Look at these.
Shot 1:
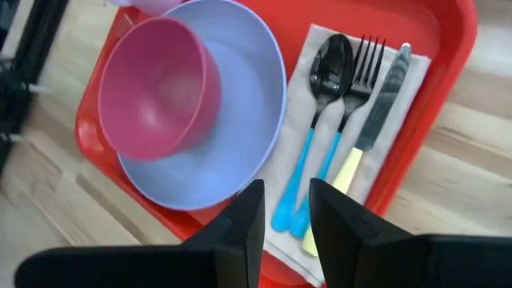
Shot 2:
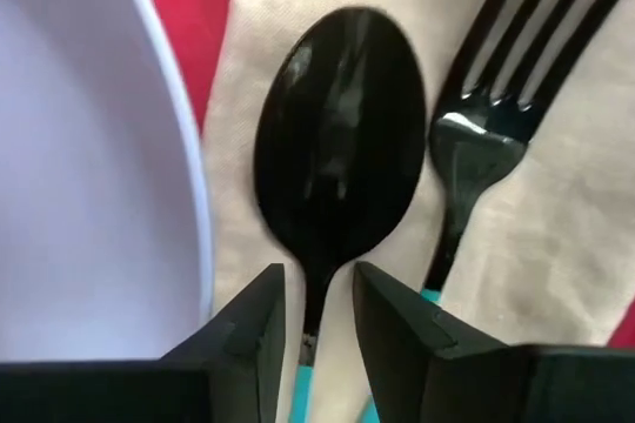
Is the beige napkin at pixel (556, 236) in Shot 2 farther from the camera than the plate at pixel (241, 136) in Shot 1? No.
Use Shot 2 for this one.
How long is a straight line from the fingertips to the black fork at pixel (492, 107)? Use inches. 2.5 inches.
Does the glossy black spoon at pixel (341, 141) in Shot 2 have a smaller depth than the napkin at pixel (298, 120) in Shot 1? Yes.
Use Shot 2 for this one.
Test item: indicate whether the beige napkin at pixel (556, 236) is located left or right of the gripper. Right.
